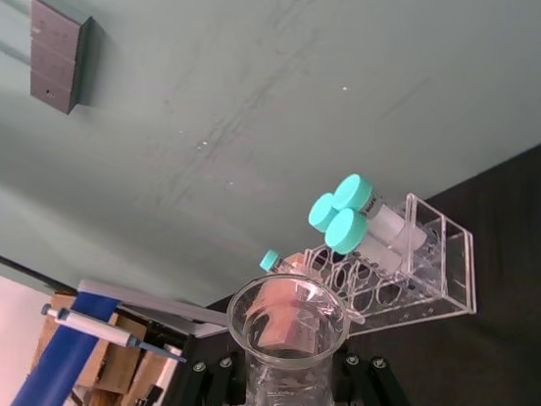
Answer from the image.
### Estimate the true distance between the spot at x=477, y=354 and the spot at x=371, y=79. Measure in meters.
about 0.468 m

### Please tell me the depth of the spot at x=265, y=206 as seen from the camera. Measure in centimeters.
about 101.0 cm

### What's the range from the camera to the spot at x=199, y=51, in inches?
about 26.5 in

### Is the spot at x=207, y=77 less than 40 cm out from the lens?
no

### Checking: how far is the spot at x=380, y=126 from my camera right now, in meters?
about 0.708 m

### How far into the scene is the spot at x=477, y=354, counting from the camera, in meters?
about 0.295 m

